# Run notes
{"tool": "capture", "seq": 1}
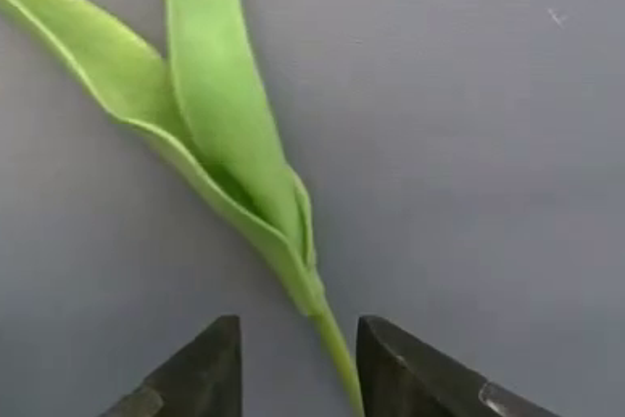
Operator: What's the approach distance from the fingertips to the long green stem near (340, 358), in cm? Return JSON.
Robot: {"result_cm": 2.0}
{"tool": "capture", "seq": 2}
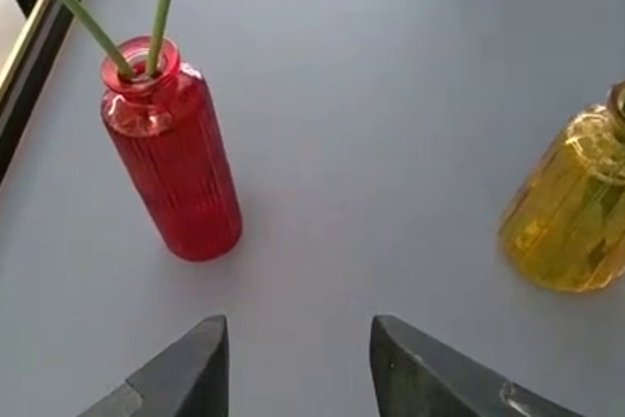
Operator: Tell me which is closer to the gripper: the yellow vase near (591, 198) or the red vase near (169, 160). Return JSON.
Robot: {"result": "red vase"}
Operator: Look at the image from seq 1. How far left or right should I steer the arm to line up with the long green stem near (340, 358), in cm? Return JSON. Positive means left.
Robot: {"left_cm": -1.3}
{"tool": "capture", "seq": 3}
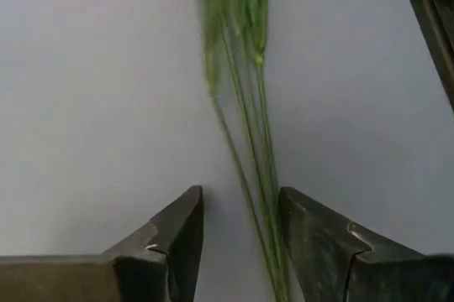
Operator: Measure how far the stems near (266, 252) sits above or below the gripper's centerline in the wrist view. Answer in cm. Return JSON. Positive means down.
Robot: {"down_cm": 2.2}
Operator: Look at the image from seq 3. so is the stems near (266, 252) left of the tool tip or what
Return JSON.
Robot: {"result": false}
